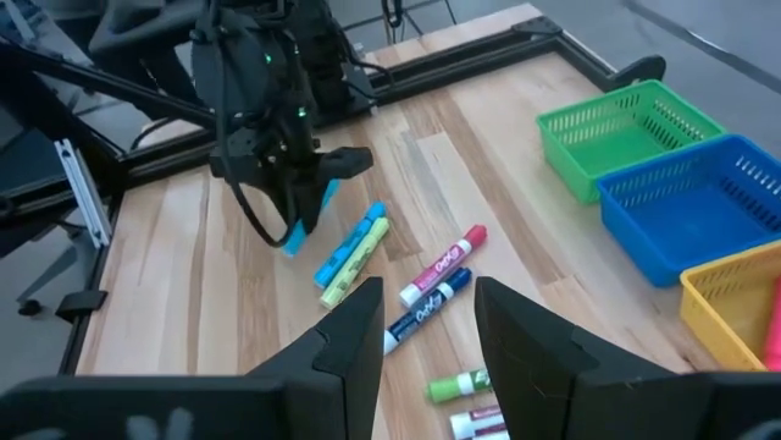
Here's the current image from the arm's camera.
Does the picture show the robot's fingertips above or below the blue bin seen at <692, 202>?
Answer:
below
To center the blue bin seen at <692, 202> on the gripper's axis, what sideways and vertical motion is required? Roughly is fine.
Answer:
right: 30 cm, down: 7 cm
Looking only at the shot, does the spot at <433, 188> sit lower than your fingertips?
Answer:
no
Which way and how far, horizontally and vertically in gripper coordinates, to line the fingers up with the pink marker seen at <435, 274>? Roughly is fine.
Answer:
right: 3 cm, down: 13 cm
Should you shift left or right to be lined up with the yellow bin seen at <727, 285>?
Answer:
right
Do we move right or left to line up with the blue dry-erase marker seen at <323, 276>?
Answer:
left
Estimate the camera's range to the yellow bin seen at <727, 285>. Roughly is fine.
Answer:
33 cm
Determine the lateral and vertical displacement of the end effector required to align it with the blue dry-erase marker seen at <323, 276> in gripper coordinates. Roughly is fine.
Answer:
left: 8 cm, down: 15 cm
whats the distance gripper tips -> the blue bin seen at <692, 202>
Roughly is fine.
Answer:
43 cm
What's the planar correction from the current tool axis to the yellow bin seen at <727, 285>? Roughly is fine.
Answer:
right: 27 cm, down: 11 cm
